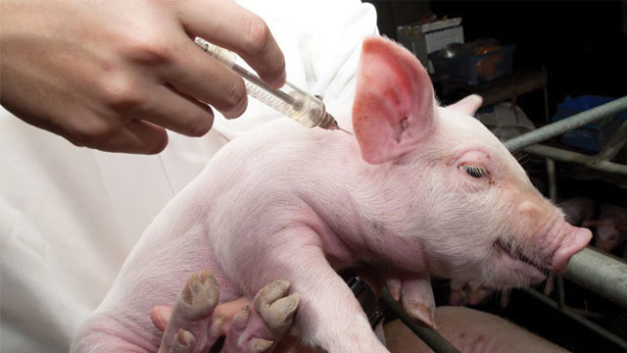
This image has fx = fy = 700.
Operator: Let me know the depth of the blue container located at (473, 67).
Robot: 3.34 m
Operator: Tell me the depth offset from the spot at pixel (360, 217) to the spot at pixel (482, 28).
Robot: 2.73 m
Operator: Estimate the true distance between the spot at pixel (81, 158) and the blue container located at (473, 67).
Robot: 2.27 m
Operator: Along the viewing direction, how far away is the spot at pixel (81, 158)?
Robot: 1.52 m
